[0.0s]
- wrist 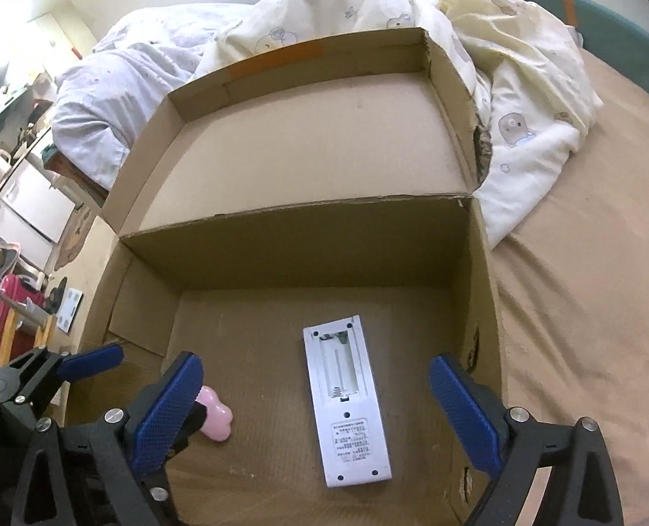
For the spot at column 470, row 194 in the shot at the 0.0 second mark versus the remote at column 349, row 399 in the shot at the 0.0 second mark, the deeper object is the remote at column 349, row 399 in the shot at the 0.0 second mark.
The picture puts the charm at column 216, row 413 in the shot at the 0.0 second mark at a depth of nineteen centimetres.
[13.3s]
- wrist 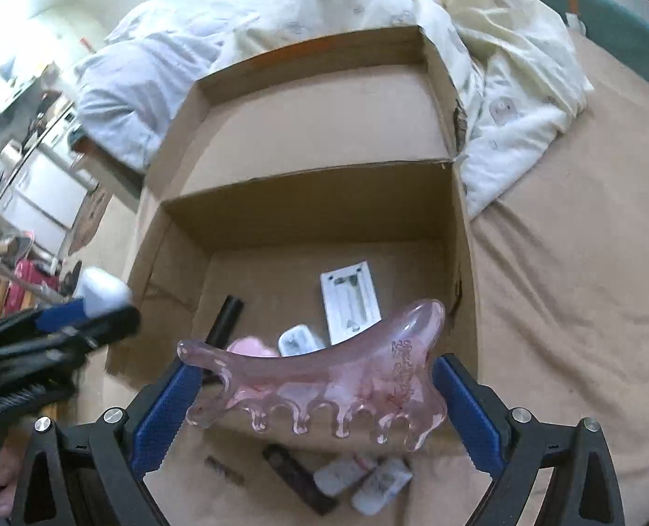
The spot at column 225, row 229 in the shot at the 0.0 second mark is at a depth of nineteen centimetres.
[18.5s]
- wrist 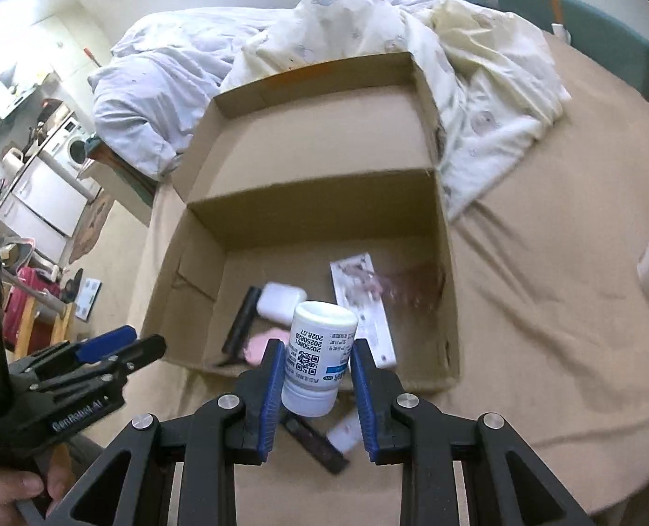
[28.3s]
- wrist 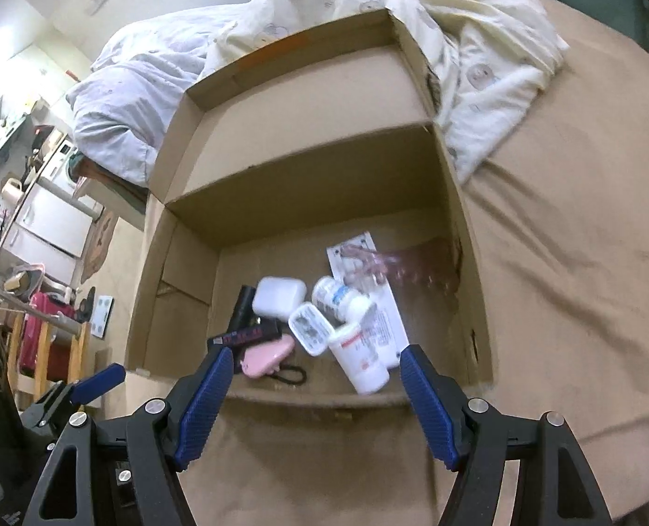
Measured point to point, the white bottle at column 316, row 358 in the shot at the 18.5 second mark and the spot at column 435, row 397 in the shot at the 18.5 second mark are eighteen centimetres apart.
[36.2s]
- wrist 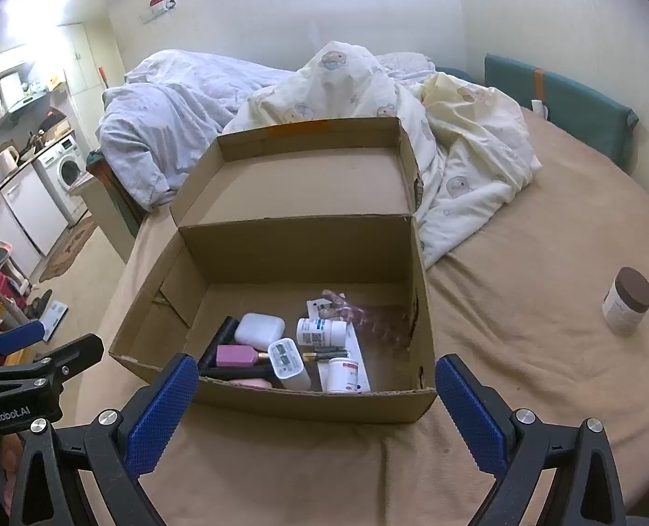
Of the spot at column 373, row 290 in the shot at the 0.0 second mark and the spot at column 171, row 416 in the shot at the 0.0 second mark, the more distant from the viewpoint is the spot at column 373, row 290 in the shot at the 0.0 second mark.
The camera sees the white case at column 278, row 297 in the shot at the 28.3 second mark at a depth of twenty-seven centimetres.
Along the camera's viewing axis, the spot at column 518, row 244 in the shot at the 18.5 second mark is twenty-seven centimetres out.
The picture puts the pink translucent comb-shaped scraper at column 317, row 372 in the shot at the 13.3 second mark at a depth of ten centimetres.
